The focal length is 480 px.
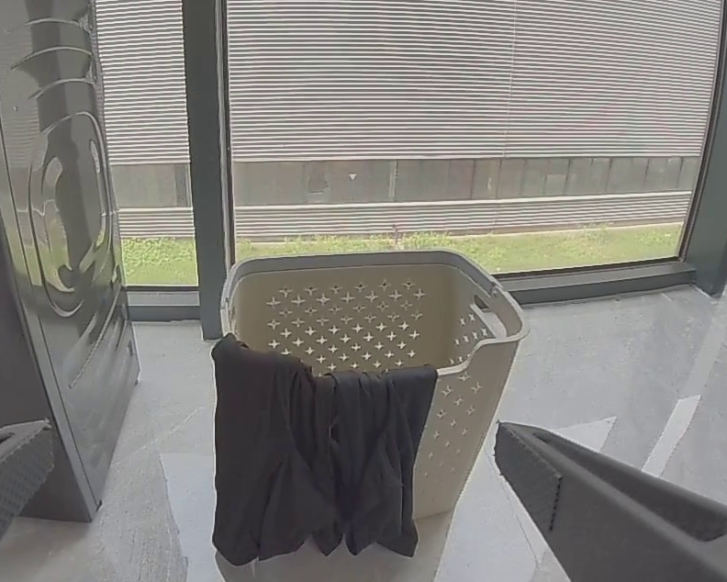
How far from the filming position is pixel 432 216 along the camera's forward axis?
1.220 metres

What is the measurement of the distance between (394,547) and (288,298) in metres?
0.397

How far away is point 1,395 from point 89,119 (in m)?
0.413

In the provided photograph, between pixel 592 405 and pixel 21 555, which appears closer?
pixel 21 555

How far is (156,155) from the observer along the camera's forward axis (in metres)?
0.973

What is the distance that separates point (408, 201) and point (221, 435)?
31.34 inches

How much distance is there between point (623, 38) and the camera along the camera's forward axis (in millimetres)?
1090

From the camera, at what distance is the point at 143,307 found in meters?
1.110

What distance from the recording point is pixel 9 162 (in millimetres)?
383

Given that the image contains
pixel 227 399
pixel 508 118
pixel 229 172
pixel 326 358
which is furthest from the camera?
pixel 508 118

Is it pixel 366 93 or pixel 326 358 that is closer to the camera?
pixel 326 358

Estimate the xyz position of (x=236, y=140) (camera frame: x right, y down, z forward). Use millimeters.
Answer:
(-282, -336, 1009)

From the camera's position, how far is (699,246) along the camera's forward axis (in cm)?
141.6

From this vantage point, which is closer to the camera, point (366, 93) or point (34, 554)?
point (34, 554)

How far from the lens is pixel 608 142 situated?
1.233 metres

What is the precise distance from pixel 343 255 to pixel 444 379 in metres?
0.267

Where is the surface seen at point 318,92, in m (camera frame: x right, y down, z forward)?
(-0.089, -0.438, 0.995)

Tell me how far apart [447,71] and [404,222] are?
0.385m

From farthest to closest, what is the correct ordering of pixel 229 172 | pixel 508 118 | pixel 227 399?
pixel 508 118, pixel 229 172, pixel 227 399

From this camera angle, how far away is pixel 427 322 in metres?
0.833

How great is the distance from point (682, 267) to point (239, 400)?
1.506 metres

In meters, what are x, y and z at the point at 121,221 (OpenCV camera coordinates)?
(-0.573, -0.152, 1.034)

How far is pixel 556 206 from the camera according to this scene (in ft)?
4.248
